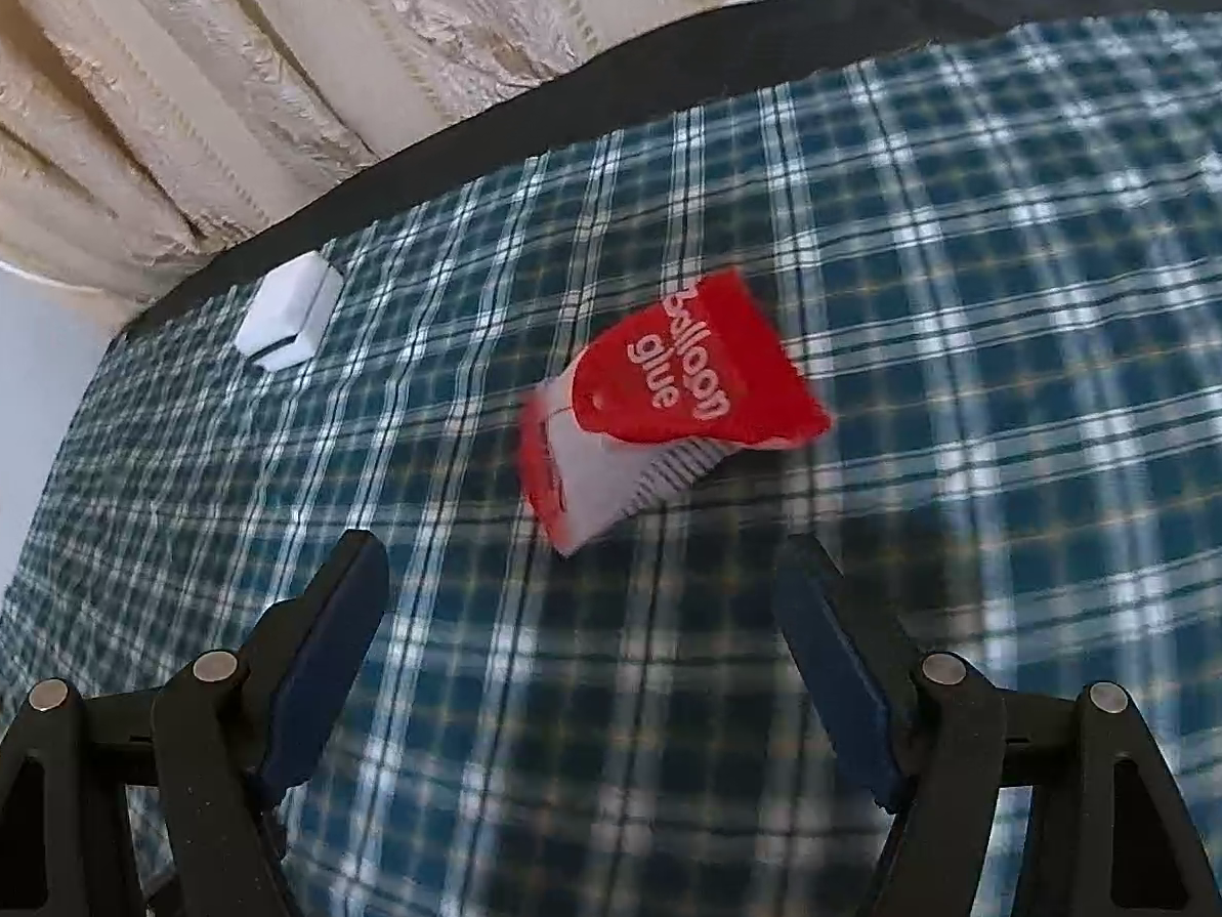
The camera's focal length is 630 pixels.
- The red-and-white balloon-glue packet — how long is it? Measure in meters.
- 0.074 m
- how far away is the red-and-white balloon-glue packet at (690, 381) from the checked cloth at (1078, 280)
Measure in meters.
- 0.112 m
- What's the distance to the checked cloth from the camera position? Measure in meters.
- 0.128 m
